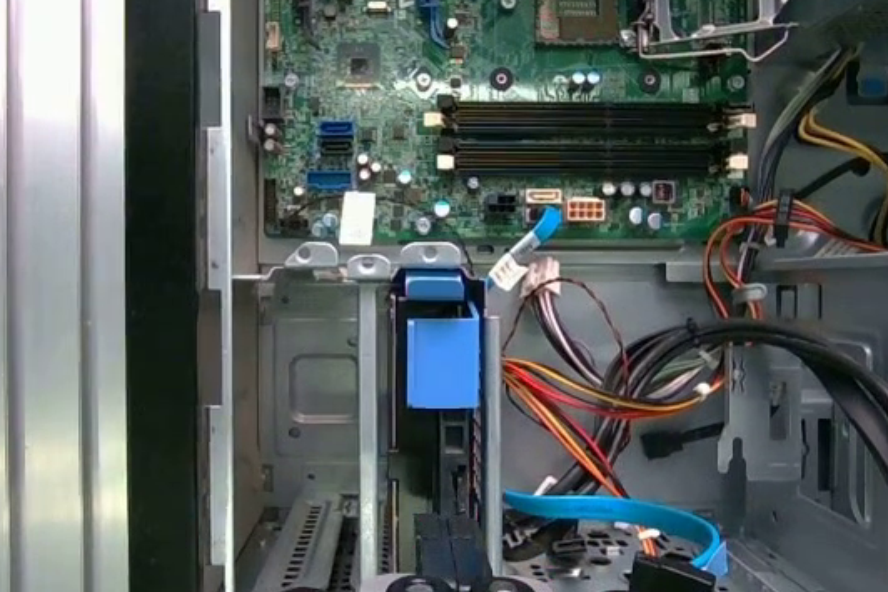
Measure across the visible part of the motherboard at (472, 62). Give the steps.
Actual span ≈ 24.1 cm
Endpoints: (264, 62), (746, 62)
Apparent span = 746 - 264 = 482 px
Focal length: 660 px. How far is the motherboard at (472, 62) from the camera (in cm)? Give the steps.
Depth = focal length · actual span / apparent span = 660 · 24.1 / 482 = 33.0 cm
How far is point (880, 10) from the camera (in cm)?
27.5
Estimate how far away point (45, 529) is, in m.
0.349
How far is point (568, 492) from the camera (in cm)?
27.4
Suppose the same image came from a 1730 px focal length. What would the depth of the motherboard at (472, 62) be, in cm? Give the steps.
Depth = focal length · actual span / apparent span = 1730 · 24.1 / 482 = 86.5 cm
